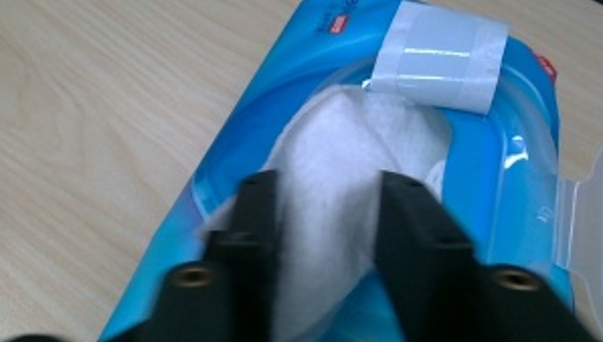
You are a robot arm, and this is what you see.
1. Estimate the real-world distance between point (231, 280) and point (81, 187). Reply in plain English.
In the real scene, point (231, 280) and point (81, 187) are separated by 143 millimetres, point to point.
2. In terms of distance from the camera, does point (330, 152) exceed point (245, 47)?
No.
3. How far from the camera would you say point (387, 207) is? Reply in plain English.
The distance from the camera to point (387, 207) is 90 millimetres.
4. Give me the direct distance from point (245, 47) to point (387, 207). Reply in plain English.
From point (245, 47) to point (387, 207) it is 190 millimetres.
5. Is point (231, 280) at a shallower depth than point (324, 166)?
Yes.
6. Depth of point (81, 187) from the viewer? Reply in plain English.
The distance between the lens and point (81, 187) is 186 millimetres.
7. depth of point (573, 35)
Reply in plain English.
Point (573, 35) sits 324 millimetres from the camera.
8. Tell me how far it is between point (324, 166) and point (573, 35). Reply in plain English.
The Euclidean distance from point (324, 166) to point (573, 35) measures 309 millimetres.
